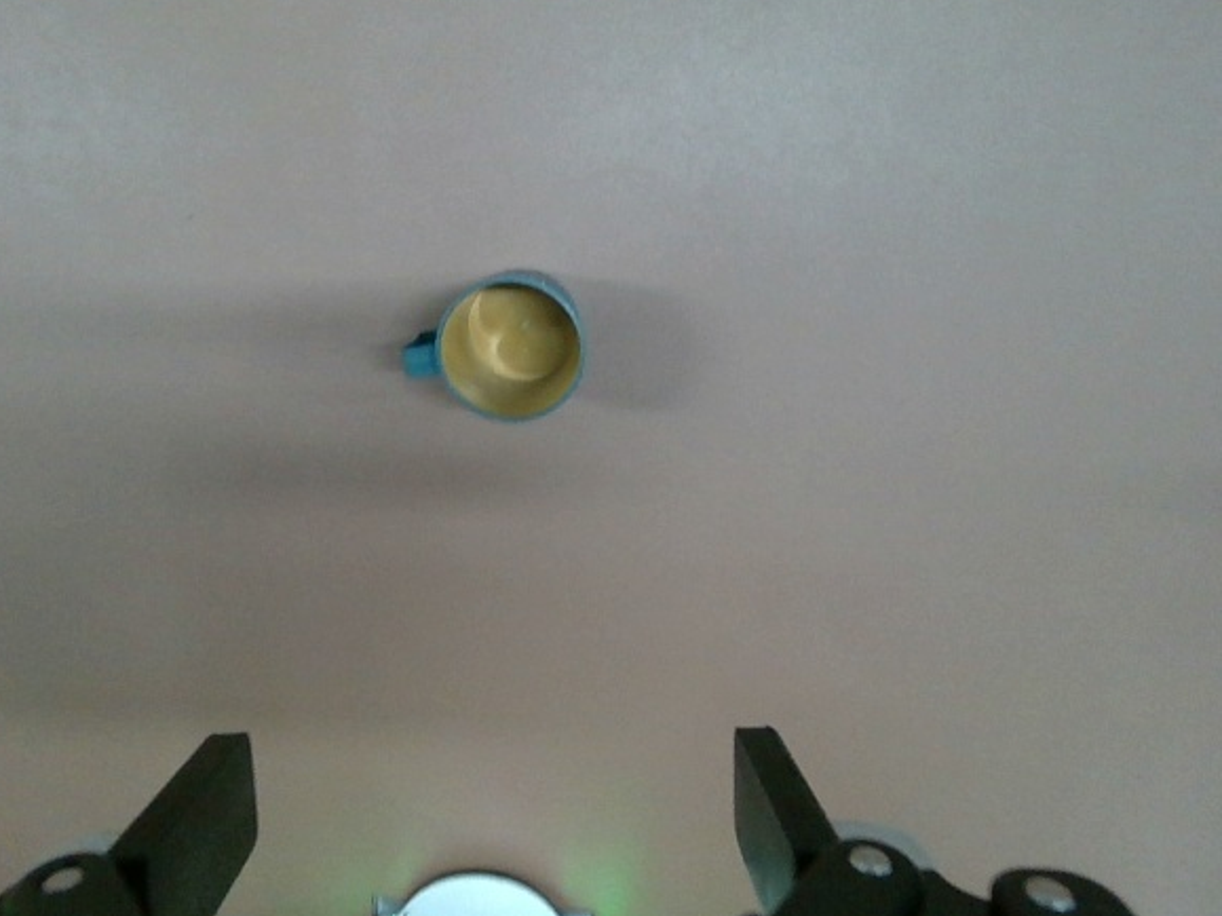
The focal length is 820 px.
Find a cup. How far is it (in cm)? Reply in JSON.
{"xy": [507, 345], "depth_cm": 54.4}
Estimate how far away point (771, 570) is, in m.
0.586
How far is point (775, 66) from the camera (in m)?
0.492
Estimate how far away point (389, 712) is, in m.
0.632
